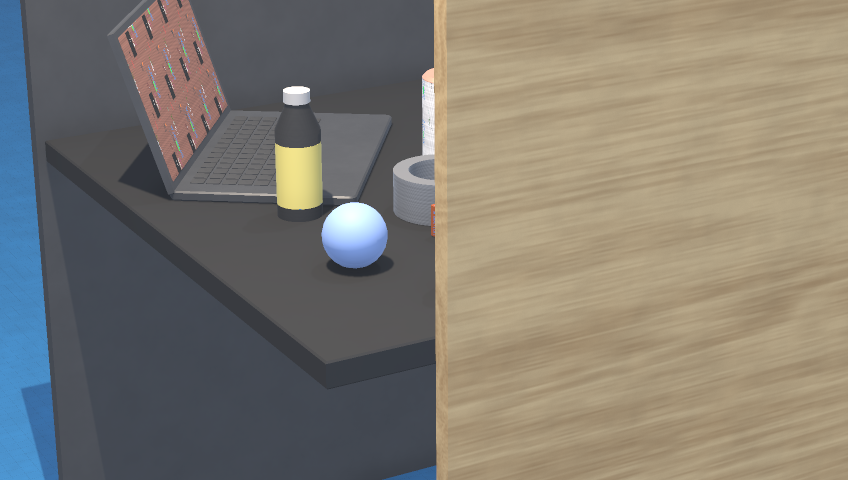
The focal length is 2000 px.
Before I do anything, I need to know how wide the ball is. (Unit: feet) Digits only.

0.2

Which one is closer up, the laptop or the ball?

ball

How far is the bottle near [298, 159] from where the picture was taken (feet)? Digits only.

7.3

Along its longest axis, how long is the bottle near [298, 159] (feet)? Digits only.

0.5

